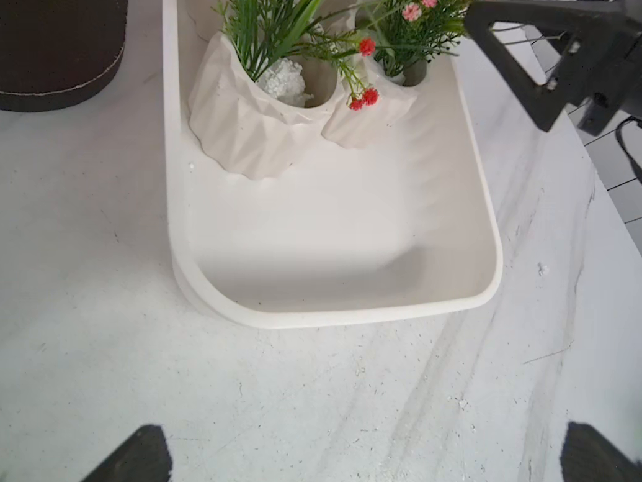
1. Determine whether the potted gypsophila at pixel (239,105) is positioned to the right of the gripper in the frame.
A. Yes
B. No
B
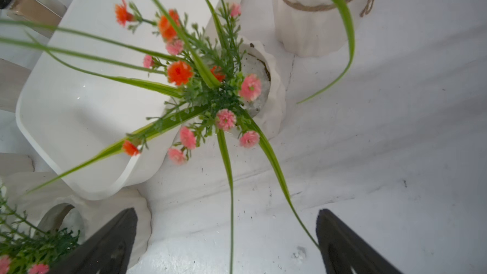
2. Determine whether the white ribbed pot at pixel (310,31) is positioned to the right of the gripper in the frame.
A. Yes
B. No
A
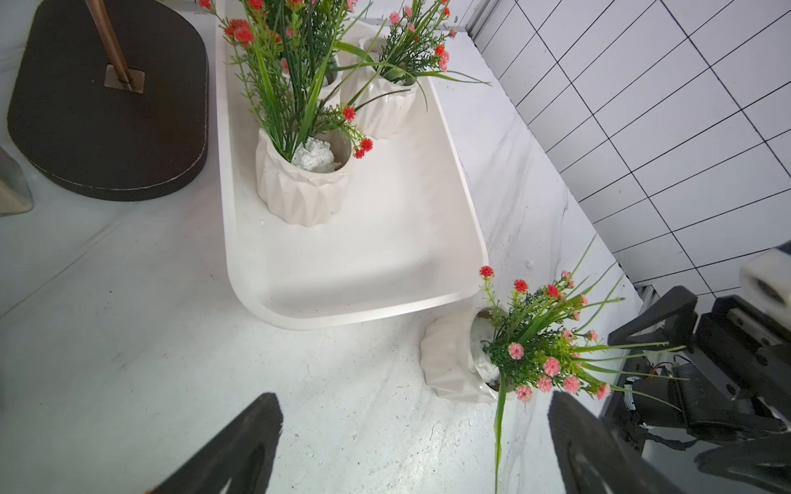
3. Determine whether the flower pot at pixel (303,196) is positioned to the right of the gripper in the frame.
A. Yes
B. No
B
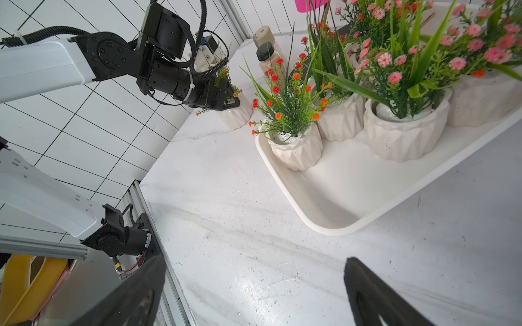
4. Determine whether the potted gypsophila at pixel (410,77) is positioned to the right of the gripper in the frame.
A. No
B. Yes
B
